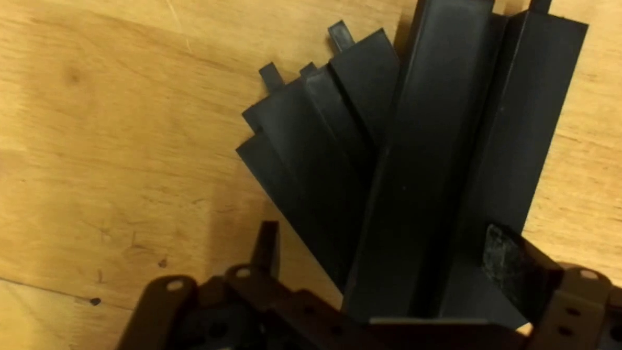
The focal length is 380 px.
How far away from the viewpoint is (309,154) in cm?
17.9

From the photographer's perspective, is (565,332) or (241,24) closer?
(565,332)

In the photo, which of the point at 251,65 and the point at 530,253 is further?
the point at 251,65

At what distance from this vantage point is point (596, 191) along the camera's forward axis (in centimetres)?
19.7

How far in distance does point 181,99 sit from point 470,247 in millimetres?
152

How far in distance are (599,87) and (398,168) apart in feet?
0.38

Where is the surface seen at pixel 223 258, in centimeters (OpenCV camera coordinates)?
(-4.8, 4.6, 21.0)

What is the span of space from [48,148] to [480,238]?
0.21 meters

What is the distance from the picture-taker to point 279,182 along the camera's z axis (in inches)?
7.30

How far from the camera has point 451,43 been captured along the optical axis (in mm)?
145

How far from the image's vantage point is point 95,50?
190 millimetres

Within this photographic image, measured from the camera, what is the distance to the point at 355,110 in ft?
0.56

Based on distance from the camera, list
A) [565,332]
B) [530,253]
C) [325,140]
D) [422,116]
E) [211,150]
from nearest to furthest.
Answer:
[565,332] < [530,253] < [422,116] < [325,140] < [211,150]

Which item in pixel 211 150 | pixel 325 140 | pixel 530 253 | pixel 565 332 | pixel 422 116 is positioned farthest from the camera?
pixel 211 150

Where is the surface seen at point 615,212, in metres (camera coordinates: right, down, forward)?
(0.158, 0.020, 0.199)

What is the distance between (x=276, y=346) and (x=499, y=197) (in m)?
0.11

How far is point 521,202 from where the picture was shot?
6.22 inches

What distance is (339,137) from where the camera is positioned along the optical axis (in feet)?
0.58

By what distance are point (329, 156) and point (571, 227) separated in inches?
5.30

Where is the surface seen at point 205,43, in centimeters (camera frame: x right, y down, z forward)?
(-5.1, -6.4, 18.8)

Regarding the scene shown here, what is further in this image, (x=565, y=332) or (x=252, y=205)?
(x=252, y=205)

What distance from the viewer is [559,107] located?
15.2 cm
